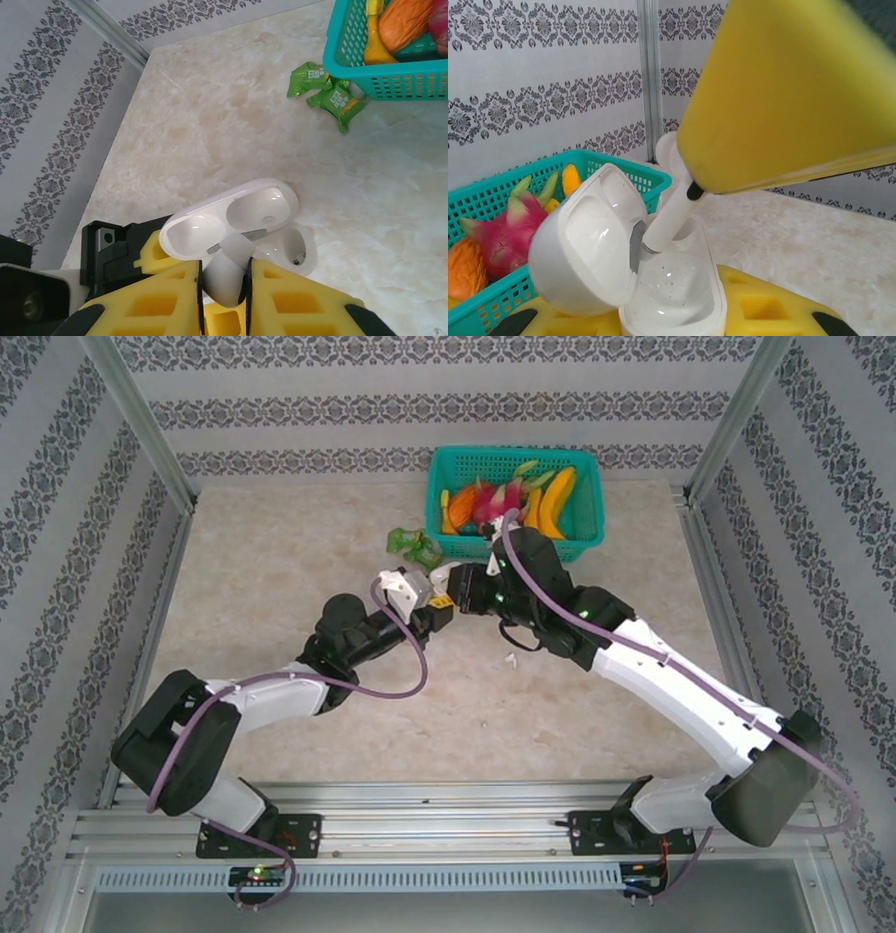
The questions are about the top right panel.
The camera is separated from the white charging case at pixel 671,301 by 5.8 cm.
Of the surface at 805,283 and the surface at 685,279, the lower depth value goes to the surface at 685,279.
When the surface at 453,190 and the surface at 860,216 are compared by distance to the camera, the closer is the surface at 453,190.
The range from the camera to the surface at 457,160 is 44.9 cm.
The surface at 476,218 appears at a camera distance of 46.4 cm.
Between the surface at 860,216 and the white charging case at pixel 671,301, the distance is 58.5 cm.
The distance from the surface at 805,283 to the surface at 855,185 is 31.5 cm.
